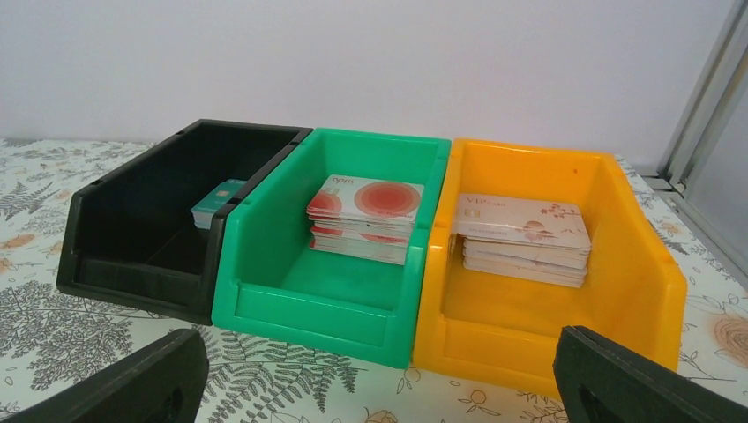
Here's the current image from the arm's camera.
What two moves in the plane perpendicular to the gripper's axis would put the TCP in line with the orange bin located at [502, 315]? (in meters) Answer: right 0.080 m, down 0.099 m
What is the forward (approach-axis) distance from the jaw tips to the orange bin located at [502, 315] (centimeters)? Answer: ~13.2 cm
